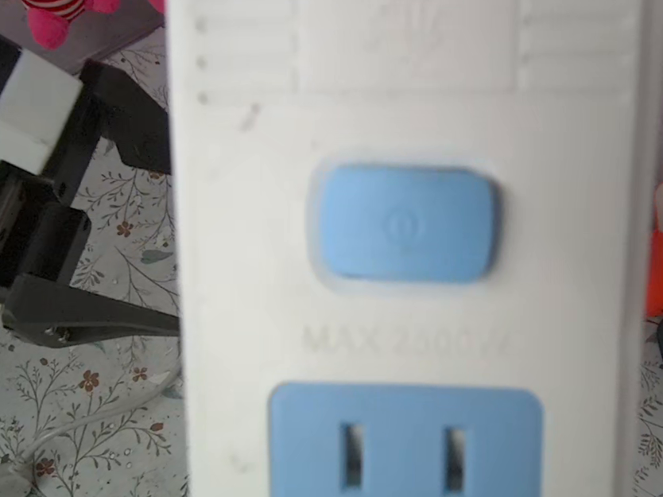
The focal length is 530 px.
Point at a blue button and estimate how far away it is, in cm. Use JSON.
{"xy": [409, 221], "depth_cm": 5.8}
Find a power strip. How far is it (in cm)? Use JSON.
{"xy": [420, 22], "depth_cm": 5.6}
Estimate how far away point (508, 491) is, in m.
0.060
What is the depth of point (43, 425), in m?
0.497
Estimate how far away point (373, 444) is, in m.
0.061
